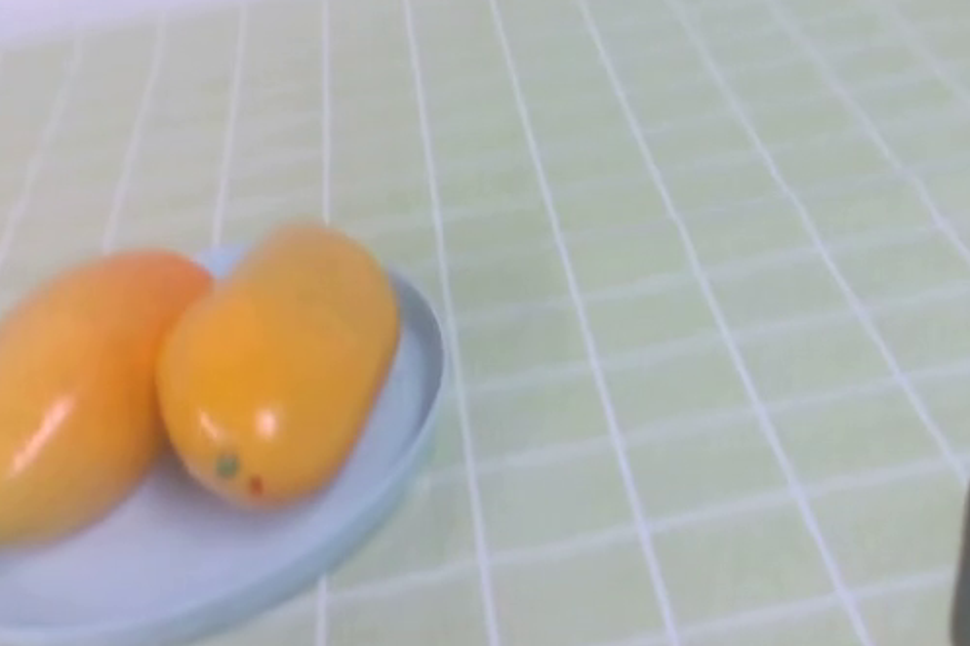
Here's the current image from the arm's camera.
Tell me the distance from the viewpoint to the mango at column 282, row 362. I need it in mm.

Its depth is about 364 millimeters.

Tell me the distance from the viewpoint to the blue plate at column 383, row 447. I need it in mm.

Its depth is about 405 millimeters.

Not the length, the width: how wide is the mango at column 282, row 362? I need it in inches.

I'd put it at 2.5 inches.

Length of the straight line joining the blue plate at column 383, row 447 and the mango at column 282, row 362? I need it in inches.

Close to 2.2 inches.

